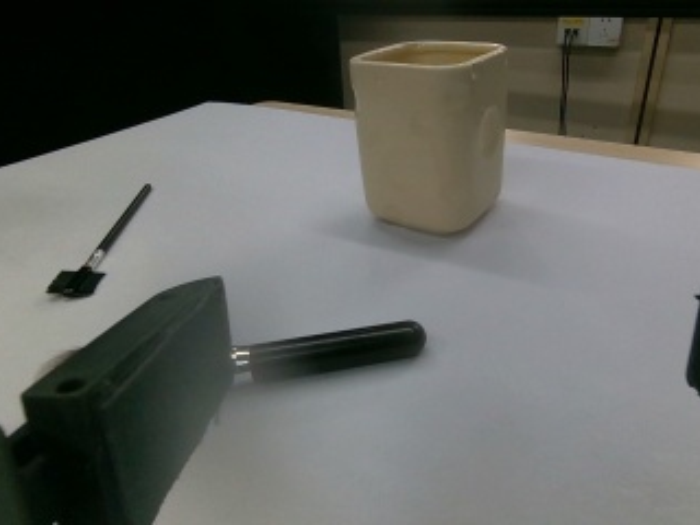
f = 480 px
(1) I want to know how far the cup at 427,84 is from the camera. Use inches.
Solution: 10.3 in
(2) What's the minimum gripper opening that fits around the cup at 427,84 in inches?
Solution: 3.8 in
